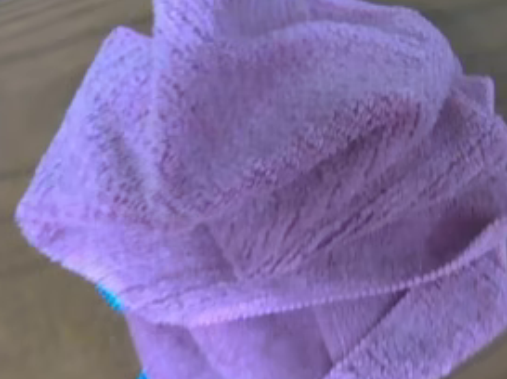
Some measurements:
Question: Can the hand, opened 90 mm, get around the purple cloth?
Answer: no

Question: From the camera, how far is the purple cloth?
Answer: roughly 197 mm

